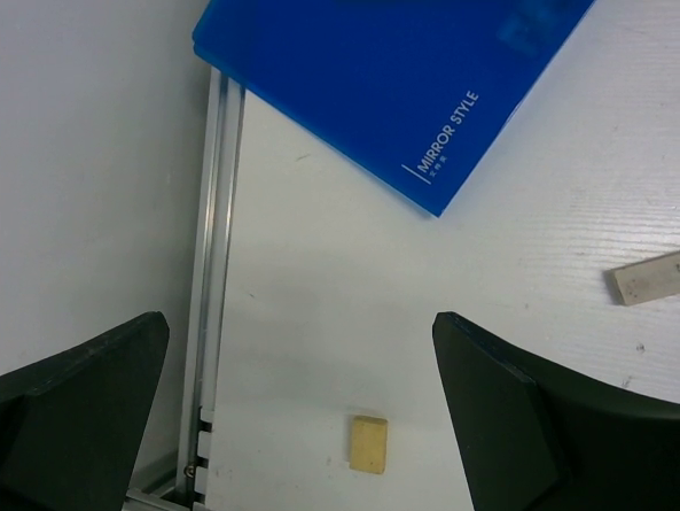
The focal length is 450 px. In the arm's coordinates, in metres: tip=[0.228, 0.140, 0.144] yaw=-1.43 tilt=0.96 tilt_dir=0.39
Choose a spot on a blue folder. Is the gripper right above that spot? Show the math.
Blue folder: at (405, 71)
Going straight down, the gripper lands at: (385, 305)
Gap right in the image: about 0.016 m
Gap up in the image: about 0.144 m
Image right, in the arm's axes = (cos(yaw), sin(yaw)) = (cos(-1.43), sin(-1.43)) = (0.140, -0.990)
Image up, in the arm's axes = (-sin(yaw), cos(yaw)) = (0.990, 0.140)
Move = gap right * image right + gap up * image up = 0.016 * (0.140, -0.990) + 0.144 * (0.990, 0.140) = (0.145, 0.004) m
Goal = tip + move = (0.228, 0.140) + (0.145, 0.004) = (0.373, 0.144) m
Length of the move = sqrt(0.145^2 + 0.004^2) = 0.145 m
Lined up (within 0.02 m)? 0.145 >= 0.02, so no
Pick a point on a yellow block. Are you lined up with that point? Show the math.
Yellow block: at (368, 444)
Going straight down, the gripper lands at: (385, 305)
Gap right in the image: about -0.011 m
Gap up in the image: about -0.088 m
Image right, in the arm's axes = (cos(yaw), sin(yaw)) = (cos(-1.43), sin(-1.43)) = (0.140, -0.990)
Image up, in the arm's axes = (-sin(yaw), cos(yaw)) = (0.990, 0.140)
Move = gap right * image right + gap up * image up = -0.011 * (0.140, -0.990) + (-0.088) * (0.990, 0.140) = (-0.089, -0.001) m
Goal = tip + move = (0.228, 0.140) + (-0.089, -0.001) = (0.139, 0.139) m
Length of the move = sqrt((-0.089)^2 + (-0.001)^2) = 0.089 m
Lined up (within 0.02 m)? 0.089 >= 0.02, so no
